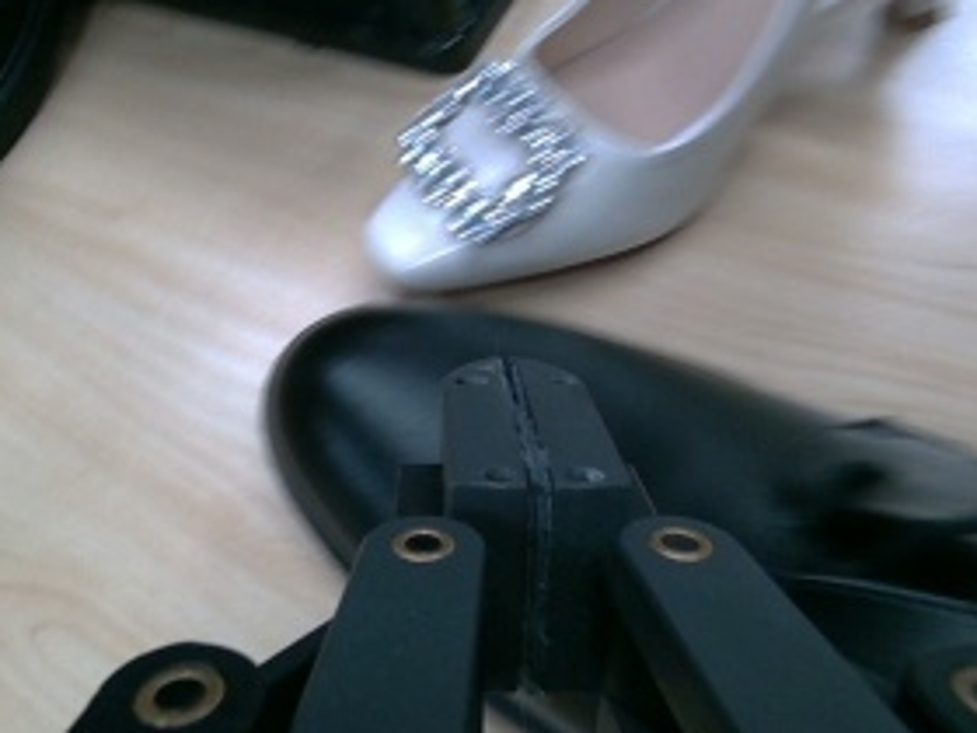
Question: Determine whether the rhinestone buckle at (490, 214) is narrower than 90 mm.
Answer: Yep.

